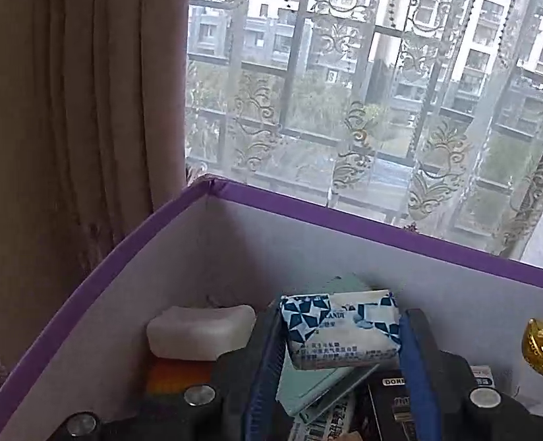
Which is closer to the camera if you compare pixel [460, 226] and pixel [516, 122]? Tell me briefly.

Looking at pixel [460, 226] and pixel [516, 122], what sits nearer the lens is pixel [516, 122].

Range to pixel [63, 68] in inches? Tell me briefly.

Looking through the camera, pixel [63, 68] is about 23.5 inches away.

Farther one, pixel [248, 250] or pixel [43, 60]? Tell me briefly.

Between pixel [248, 250] and pixel [43, 60], the object deeper in the scene is pixel [43, 60].

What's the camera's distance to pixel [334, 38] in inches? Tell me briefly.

The z-distance from the camera to pixel [334, 38] is 24.9 inches.

